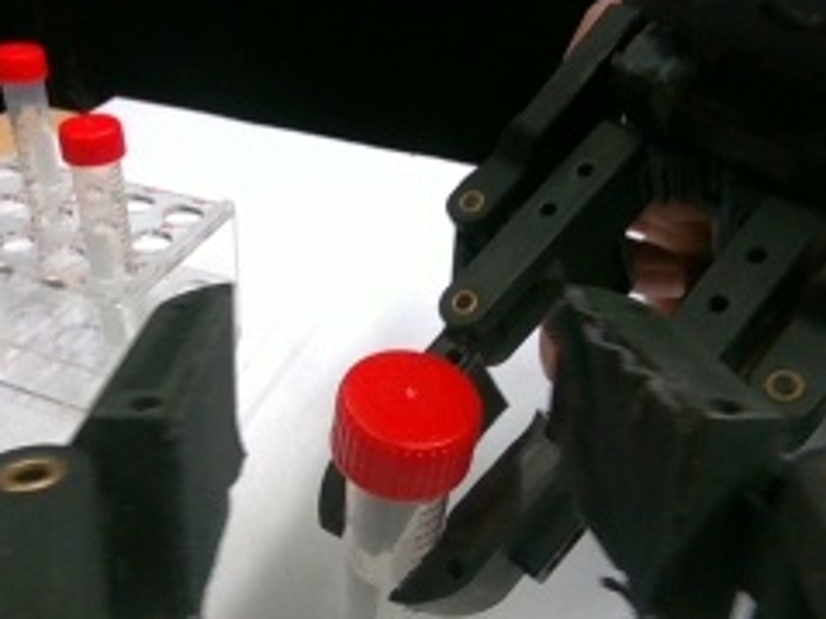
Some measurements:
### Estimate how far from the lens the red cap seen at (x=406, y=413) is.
Its depth is about 4.2 in.

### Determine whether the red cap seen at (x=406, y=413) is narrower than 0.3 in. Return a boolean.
False

